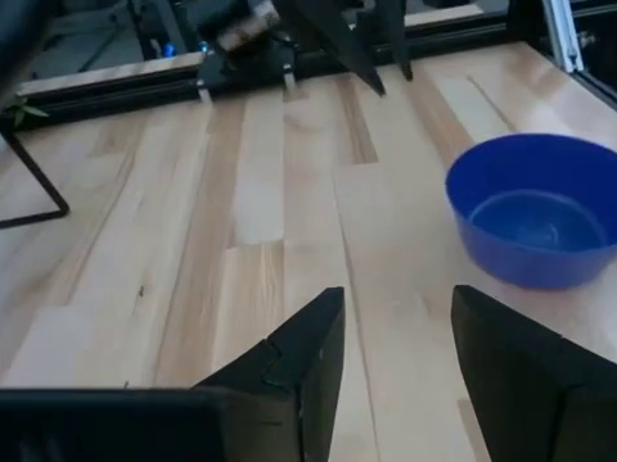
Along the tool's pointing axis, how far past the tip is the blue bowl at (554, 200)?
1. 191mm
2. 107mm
1
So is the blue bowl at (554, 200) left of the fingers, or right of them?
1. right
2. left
1
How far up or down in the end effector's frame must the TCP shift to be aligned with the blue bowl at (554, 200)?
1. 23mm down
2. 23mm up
1
